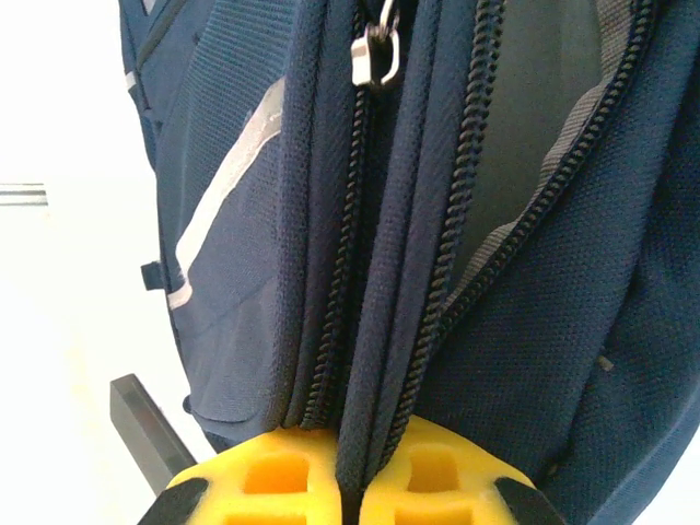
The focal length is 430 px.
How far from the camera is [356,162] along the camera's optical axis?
0.218 ft

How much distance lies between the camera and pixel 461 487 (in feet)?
0.204

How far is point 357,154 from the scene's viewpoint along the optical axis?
0.066 m

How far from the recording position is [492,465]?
0.219ft

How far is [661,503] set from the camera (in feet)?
0.512

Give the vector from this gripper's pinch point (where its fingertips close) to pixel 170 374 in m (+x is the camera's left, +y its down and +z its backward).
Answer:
(0.190, 0.079, -0.360)

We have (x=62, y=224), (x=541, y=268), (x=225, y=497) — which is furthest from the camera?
(x=62, y=224)

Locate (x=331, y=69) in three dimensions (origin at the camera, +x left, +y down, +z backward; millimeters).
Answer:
(3, -29, -65)

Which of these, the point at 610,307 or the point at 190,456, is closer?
the point at 610,307

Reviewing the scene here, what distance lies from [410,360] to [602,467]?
0.055 meters

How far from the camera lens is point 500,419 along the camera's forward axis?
0.088 meters

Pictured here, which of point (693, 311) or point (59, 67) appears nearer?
point (693, 311)

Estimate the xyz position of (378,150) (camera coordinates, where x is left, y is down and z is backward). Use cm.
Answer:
(-0.4, -1.8, -6.7)

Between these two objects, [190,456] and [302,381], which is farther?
[190,456]

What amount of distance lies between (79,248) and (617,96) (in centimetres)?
69.3

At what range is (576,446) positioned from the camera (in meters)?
0.088

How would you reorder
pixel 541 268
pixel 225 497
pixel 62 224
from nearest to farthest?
pixel 225 497 → pixel 541 268 → pixel 62 224

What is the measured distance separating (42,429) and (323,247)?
0.814m

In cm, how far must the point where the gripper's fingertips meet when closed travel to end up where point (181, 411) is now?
41.1

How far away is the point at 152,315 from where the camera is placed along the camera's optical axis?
18.23 inches

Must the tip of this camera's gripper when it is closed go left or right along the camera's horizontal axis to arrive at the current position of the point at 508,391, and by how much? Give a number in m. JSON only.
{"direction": "right", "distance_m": 0.031}

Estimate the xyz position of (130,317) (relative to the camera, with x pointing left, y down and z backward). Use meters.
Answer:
(0.261, 0.062, -0.511)

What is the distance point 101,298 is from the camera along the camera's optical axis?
1.886 feet

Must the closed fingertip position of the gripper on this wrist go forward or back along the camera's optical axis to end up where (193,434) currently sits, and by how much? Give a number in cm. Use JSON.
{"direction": "forward", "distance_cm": 34.0}

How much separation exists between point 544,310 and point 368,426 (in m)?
0.042

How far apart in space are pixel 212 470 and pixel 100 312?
0.614 meters
